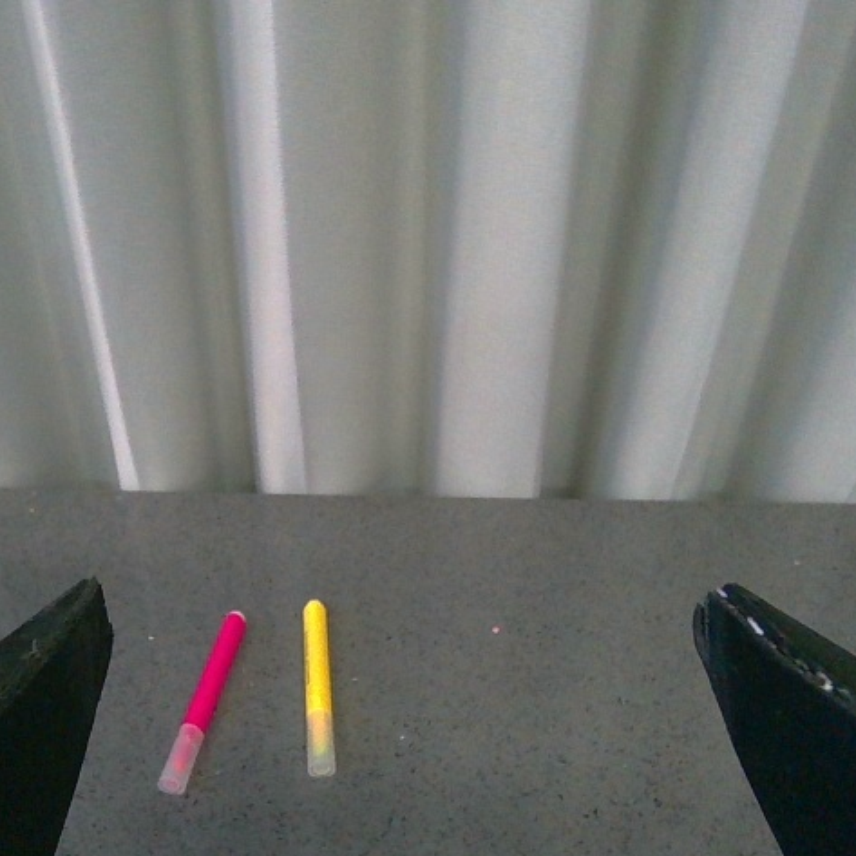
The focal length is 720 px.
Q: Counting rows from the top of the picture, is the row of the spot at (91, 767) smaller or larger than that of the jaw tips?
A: larger
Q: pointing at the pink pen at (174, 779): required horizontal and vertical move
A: left: 9.7 cm, then down: 29.2 cm
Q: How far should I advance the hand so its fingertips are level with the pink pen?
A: 17.6 cm
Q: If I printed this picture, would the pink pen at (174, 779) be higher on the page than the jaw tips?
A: no
